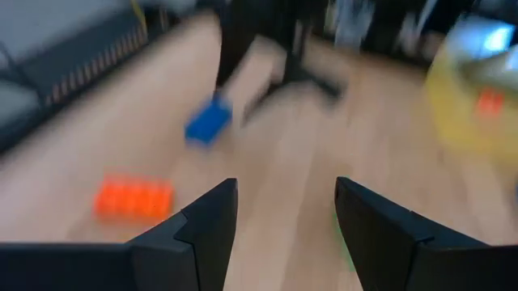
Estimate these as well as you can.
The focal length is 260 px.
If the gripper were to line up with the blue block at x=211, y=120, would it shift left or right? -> left
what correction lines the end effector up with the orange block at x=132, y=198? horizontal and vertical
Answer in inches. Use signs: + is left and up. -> [4.9, -2.6]
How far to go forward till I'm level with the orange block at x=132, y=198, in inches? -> 4.2
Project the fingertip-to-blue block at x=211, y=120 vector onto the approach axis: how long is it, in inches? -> 8.2
